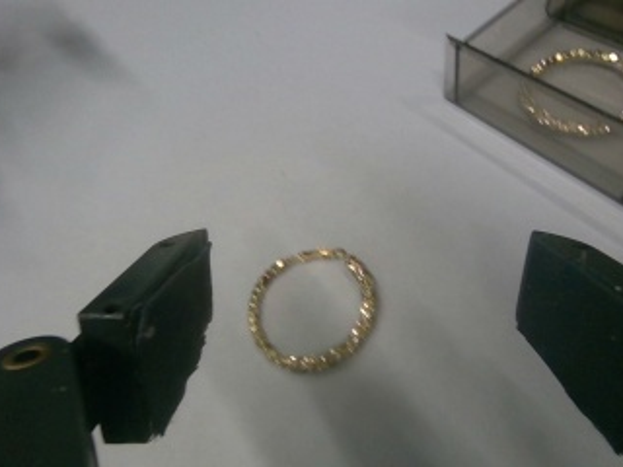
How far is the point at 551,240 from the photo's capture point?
8.4 cm

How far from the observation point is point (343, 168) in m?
0.17

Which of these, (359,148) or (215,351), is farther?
(359,148)

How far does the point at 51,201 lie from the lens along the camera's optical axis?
20.1 cm

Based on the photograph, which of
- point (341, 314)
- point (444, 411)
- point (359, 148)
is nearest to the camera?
point (444, 411)

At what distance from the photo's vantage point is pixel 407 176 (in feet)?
0.54

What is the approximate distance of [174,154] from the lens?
199 millimetres

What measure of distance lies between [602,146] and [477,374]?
0.08 meters

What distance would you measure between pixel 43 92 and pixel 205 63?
0.10m

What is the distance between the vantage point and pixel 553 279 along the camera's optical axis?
0.08 metres

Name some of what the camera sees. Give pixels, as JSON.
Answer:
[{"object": "thin gold ring", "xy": [257, 312]}]

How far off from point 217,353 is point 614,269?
115mm

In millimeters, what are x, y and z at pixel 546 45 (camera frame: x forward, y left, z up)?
(180, -102, 82)

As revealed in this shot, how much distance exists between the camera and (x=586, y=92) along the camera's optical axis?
0.533ft

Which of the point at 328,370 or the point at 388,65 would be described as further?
the point at 388,65

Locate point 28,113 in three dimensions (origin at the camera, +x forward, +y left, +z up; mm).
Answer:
(245, 162, 69)

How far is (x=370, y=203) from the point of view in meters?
0.16

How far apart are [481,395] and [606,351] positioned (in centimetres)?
5.5
